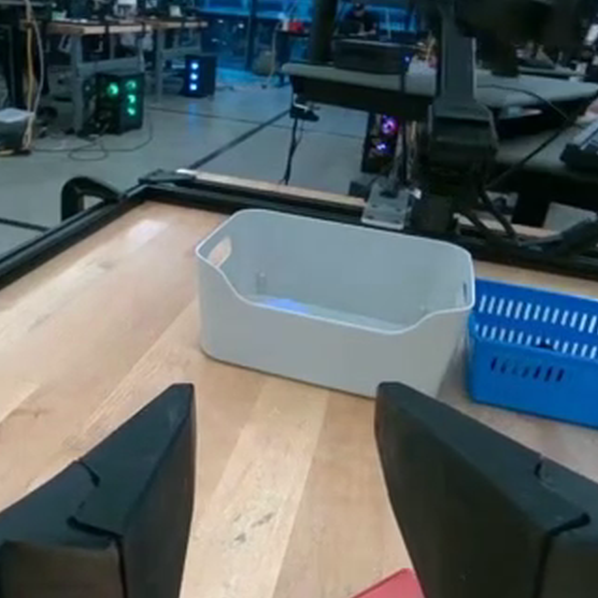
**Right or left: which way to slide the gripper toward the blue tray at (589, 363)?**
To line up with the blue tray, the gripper must shift right.

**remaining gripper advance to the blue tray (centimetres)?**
Looking down the gripper's axis, the fingertips are behind the blue tray by 25.1 centimeters.

